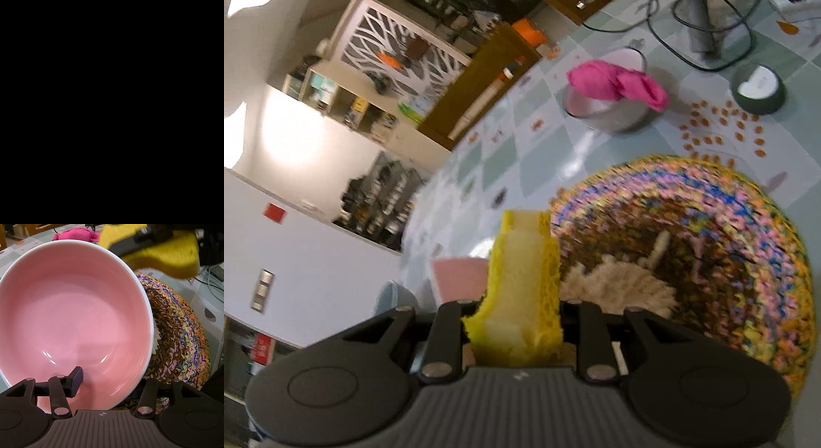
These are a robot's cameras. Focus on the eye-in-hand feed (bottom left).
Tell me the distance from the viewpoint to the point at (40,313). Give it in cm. About 13.8 cm
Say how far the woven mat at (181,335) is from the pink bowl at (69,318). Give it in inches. About 7.1 in
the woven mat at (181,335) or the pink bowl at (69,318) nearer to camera The pink bowl
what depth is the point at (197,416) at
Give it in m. About 0.051 m
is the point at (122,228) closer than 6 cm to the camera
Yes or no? No
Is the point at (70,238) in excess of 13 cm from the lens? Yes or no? Yes
